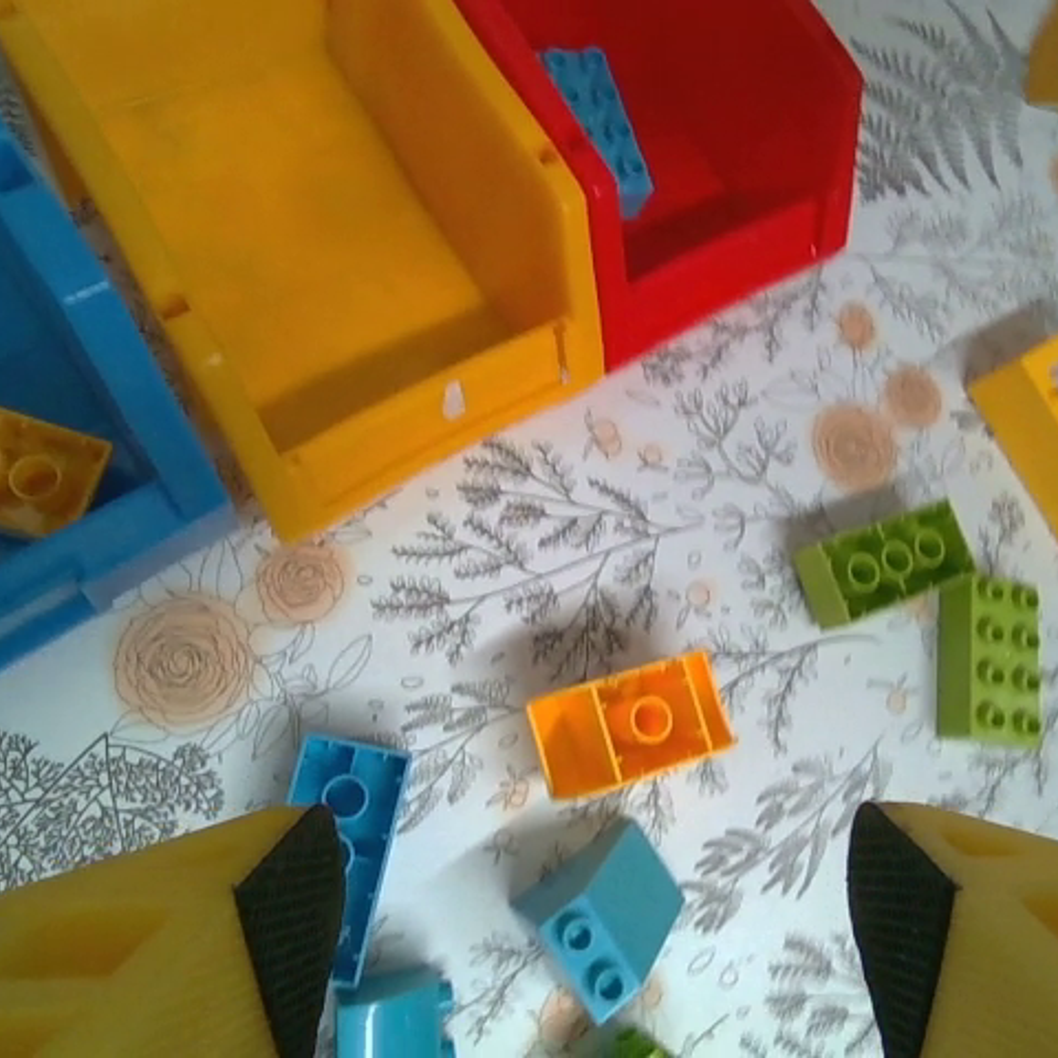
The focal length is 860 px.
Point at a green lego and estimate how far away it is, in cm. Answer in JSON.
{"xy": [862, 571], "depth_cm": 31.9}
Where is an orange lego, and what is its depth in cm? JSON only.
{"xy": [607, 732], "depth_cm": 25.1}
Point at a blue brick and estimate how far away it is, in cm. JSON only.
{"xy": [583, 78], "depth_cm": 32.9}
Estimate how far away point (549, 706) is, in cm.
26.1
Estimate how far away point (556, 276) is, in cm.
26.7
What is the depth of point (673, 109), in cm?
36.0
